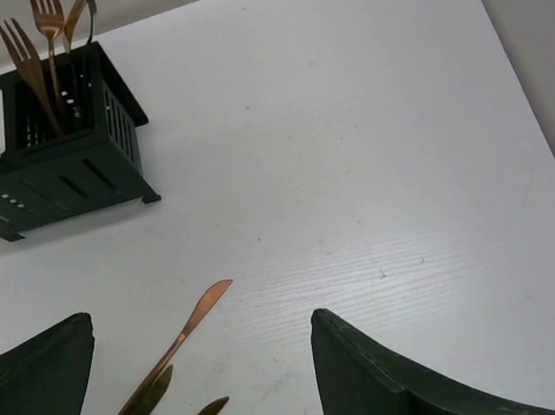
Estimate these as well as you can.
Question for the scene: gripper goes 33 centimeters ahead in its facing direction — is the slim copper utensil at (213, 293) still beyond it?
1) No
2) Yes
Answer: 1) No
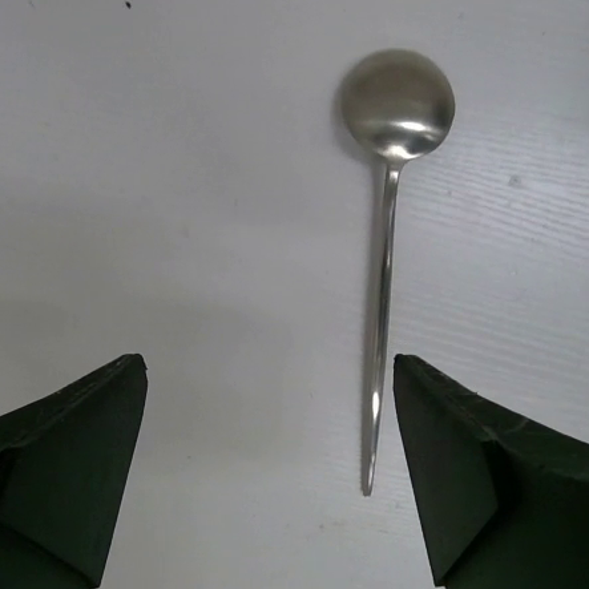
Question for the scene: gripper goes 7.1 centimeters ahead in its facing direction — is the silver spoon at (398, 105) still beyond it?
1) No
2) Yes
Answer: 2) Yes
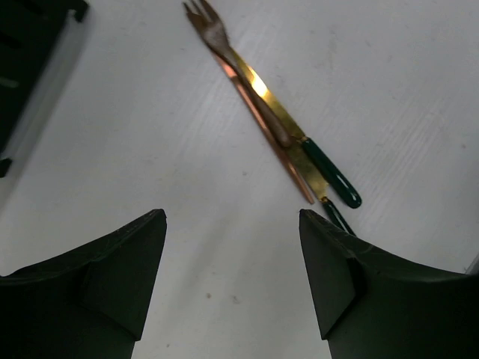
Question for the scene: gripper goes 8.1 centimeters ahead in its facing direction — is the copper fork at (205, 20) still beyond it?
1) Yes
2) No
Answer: 1) Yes
